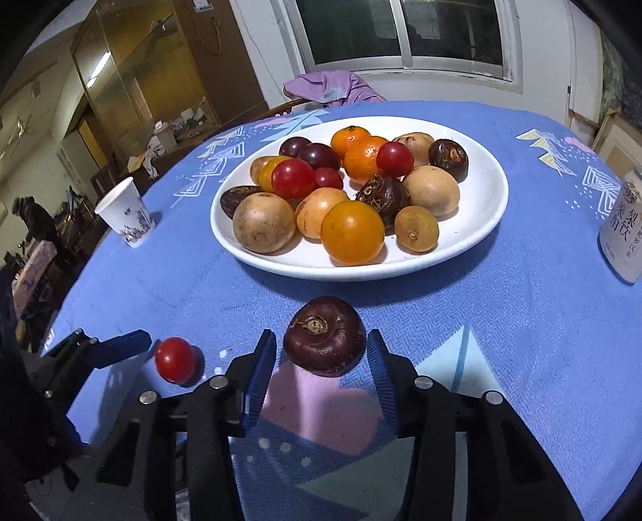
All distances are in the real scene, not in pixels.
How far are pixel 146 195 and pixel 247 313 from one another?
434 millimetres

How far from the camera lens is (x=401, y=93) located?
0.933 metres

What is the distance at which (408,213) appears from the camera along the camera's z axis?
0.136 m

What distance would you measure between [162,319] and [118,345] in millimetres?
54

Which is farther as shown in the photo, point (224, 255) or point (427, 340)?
point (224, 255)

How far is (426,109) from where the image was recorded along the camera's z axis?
327mm

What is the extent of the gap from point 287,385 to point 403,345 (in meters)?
0.068

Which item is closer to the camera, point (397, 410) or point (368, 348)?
point (397, 410)

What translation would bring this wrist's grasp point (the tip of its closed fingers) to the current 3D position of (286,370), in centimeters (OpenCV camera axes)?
(-2.2, 1.9, 0.3)

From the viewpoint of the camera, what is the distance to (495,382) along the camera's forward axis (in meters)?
0.097

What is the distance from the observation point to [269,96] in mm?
1136

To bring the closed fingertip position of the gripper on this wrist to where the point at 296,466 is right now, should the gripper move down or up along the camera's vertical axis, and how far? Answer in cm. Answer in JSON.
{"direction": "down", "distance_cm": 6.1}

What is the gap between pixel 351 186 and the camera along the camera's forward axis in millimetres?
214

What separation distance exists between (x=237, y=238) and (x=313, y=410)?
118 millimetres

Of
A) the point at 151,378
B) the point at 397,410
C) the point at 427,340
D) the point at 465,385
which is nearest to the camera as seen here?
the point at 397,410

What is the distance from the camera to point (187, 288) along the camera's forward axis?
195 mm

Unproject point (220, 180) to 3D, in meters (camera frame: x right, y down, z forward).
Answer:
(-0.152, -0.137, 0.325)

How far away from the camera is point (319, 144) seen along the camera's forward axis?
205mm

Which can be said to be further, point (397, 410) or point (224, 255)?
point (224, 255)

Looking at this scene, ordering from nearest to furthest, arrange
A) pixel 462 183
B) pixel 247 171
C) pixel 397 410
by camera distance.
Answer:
1. pixel 397 410
2. pixel 462 183
3. pixel 247 171

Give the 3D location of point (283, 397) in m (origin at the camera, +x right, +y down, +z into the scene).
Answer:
(-0.021, 0.068, 0.122)

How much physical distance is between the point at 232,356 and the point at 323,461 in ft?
0.281

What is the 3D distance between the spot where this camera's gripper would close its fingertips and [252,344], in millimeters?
50

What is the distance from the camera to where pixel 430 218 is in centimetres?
13.3

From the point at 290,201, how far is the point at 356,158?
0.219 feet

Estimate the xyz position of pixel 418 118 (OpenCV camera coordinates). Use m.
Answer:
(0.147, -0.238, 0.305)

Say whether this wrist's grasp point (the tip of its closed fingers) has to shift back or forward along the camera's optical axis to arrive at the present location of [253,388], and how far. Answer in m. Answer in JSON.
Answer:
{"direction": "back", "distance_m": 0.049}
